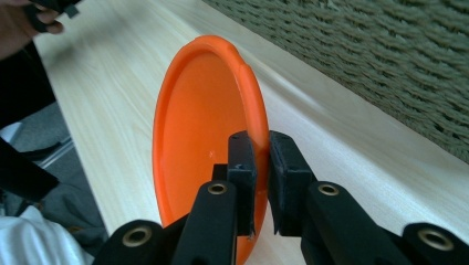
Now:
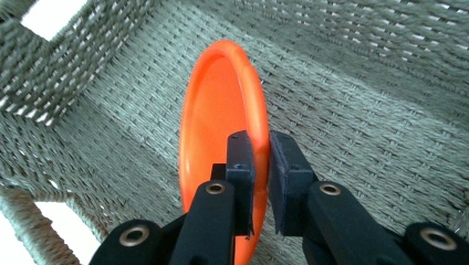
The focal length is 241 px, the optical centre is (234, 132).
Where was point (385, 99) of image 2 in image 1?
out of view
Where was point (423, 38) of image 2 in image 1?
out of view
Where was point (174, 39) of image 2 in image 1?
out of view
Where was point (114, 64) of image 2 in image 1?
out of view
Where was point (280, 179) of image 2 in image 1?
on the gripper
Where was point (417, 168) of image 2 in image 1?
out of view
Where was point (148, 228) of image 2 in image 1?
on the gripper
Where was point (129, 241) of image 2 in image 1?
on the gripper
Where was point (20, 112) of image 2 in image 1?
out of view
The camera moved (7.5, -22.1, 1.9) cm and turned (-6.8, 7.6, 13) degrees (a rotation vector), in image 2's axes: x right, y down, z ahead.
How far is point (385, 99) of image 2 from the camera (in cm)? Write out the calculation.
Match in image 1: out of view, so can't triangulate
Depth ≈ 21.0 cm
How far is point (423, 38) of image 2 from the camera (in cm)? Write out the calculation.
Match in image 1: out of view, so can't triangulate
Depth ≈ 17.9 cm
